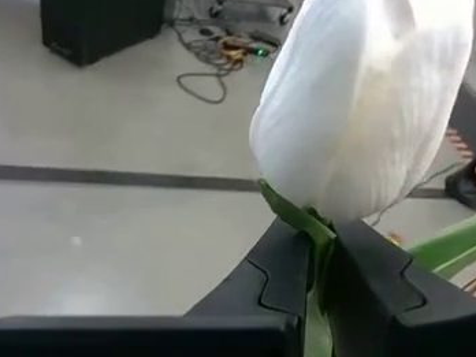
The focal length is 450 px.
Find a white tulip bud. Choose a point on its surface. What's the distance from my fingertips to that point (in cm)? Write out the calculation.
Where the fingertips would meet: at (322, 226), depth ≈ 10.9 cm
White tulip bud: at (359, 95), depth ≈ 8.0 cm
Forward = object depth - fingertip depth = 8.0 - 10.9 = -2.9 cm
Right of the fingertips ≈ 0.4 cm
Down from the fingertips ≈ -2.8 cm
Total distance = √(forward² + right² + down²) = √((-2.9)² + 0.4² + (-2.8)²) = 4.1 cm
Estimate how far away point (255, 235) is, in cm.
164.6
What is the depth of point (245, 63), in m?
2.578
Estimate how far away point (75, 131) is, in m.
1.792
